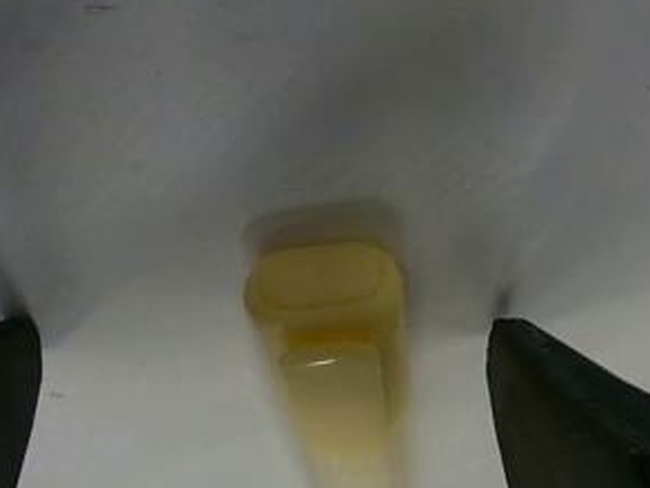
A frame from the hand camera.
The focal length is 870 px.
**Can you estimate how far the surface at x=464, y=305 is from the marker located at x=333, y=380?
[A] 2.9 centimetres
[B] 10.6 centimetres
[C] 5.6 centimetres
[D] 1.6 centimetres**
[A]

**Has the marker located at x=333, y=380 got more than 7 centimetres of space between it and the camera?
[A] No
[B] Yes**
[B]

**closer one? the surface at x=105, y=349 / the surface at x=431, y=96
[A] the surface at x=105, y=349
[B] the surface at x=431, y=96**
[B]

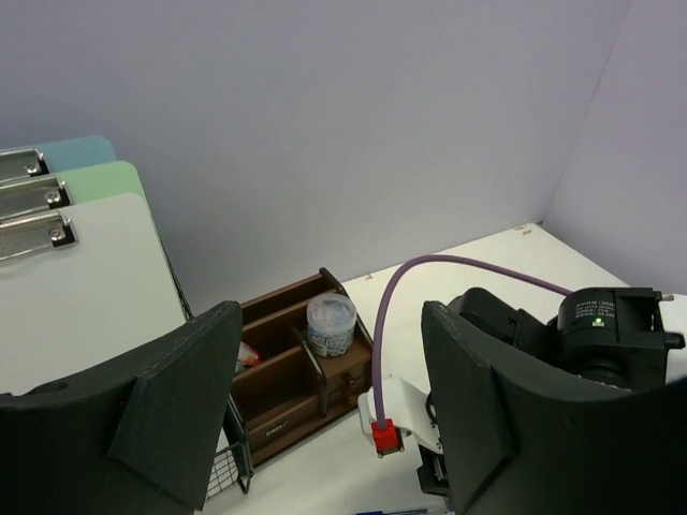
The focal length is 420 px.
**Can you estimate how far the surface at x=450, y=19 is from the surface at x=131, y=440?
[A] 40.0 centimetres
[B] 63.9 centimetres
[C] 102.0 centimetres**
[B]

**Has the surface at x=131, y=440 got more than 3 centimetres of space between it and the camera?
[A] Yes
[B] No**
[A]

**closer one? the surface at x=127, y=209 / the surface at x=163, y=58
[A] the surface at x=163, y=58
[B] the surface at x=127, y=209**
[B]

